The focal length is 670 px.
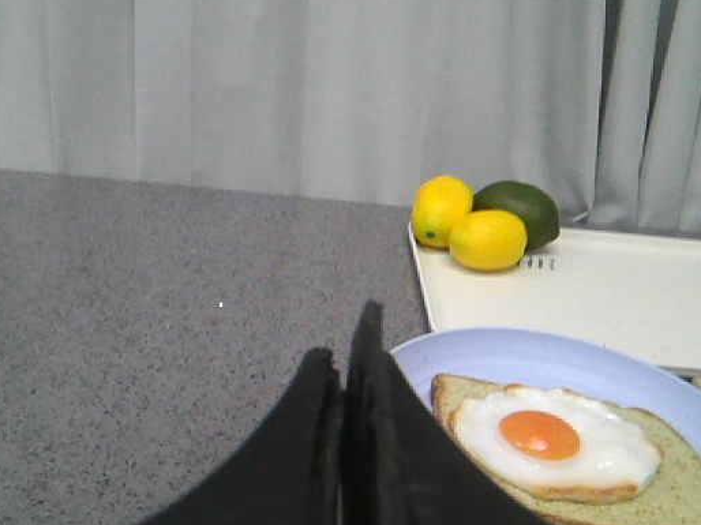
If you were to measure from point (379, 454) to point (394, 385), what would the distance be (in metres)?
0.021

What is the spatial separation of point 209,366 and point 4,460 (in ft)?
0.423

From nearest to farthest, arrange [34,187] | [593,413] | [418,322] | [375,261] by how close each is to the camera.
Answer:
1. [593,413]
2. [418,322]
3. [375,261]
4. [34,187]

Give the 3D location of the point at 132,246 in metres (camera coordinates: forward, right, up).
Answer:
(0.601, -0.194, 0.015)

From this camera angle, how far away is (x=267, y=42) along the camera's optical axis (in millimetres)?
703

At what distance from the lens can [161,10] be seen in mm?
687

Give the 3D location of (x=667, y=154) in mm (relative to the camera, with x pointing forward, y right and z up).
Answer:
(757, 359, 122)

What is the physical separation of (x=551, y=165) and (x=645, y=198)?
0.117 metres

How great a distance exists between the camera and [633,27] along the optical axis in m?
0.693

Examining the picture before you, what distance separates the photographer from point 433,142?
0.755 meters

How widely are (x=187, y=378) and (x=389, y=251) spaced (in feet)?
0.893

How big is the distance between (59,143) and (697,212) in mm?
736

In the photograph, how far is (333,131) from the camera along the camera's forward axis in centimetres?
74.6

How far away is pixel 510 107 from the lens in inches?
29.17

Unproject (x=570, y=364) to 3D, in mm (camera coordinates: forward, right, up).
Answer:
(456, 149, -69)

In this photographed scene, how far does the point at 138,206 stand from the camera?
0.688 metres

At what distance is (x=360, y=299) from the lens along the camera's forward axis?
1.798 ft

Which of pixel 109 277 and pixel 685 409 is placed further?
pixel 109 277

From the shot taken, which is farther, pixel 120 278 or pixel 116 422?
pixel 120 278

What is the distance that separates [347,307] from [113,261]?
20.4 centimetres

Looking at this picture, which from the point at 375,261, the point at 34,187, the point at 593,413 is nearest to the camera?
the point at 593,413

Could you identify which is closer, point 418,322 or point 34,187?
point 418,322

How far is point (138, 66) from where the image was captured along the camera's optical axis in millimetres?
709
